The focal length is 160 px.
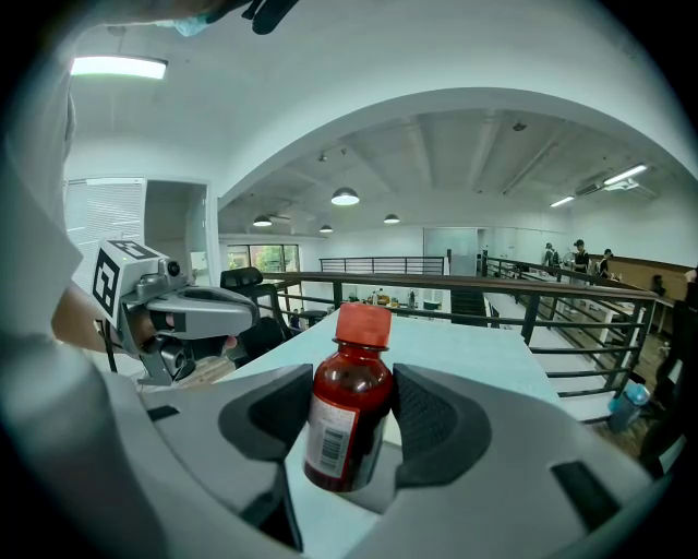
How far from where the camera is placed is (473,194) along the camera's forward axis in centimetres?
475.4

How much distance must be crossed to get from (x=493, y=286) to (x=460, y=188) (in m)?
6.345

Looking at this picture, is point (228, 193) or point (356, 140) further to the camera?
point (356, 140)

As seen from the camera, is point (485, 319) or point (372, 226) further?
point (372, 226)

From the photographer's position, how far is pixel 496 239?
500.0 cm

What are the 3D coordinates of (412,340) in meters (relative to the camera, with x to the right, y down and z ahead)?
(0.271, 0.249, 0.671)

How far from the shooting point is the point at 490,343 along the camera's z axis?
57.1 centimetres

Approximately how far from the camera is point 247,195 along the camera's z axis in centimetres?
450.5

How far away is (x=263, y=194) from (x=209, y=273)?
3.893m

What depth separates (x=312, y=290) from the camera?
6695mm

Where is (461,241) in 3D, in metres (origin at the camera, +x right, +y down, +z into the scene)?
(4.395, -1.627, 5.683)

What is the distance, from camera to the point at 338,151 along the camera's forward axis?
126.17 inches

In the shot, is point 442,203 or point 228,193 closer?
point 228,193

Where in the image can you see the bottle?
(350,406)

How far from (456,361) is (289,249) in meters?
7.587

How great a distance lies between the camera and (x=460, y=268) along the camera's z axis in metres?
5.998

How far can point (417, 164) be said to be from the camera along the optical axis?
3.867m

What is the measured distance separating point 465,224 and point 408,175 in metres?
2.785
